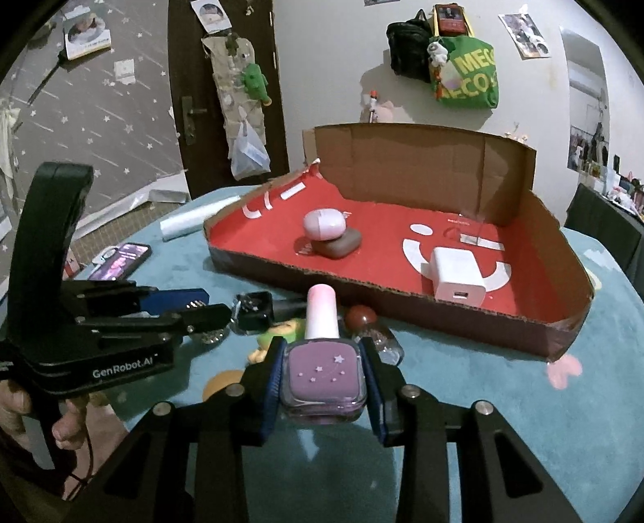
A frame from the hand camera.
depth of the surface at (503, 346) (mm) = 151
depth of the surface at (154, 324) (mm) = 110
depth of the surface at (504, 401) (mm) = 114
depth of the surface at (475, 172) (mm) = 306
